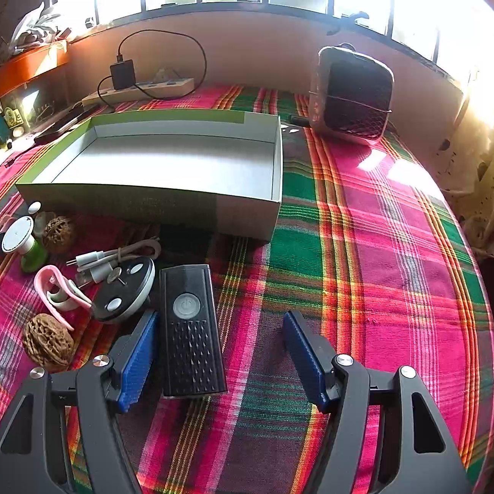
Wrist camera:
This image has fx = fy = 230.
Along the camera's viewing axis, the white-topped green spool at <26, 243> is 0.128 m out.
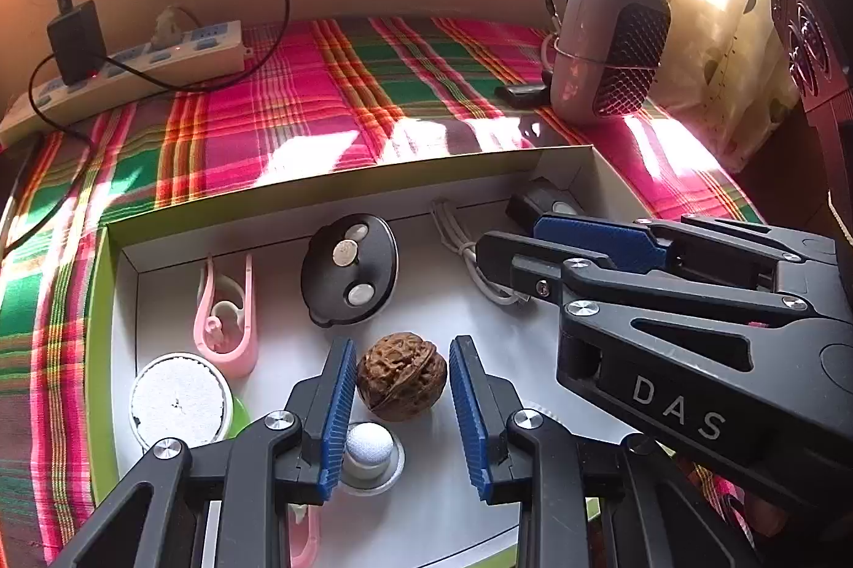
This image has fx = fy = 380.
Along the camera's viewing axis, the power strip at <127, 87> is 0.225 m out.
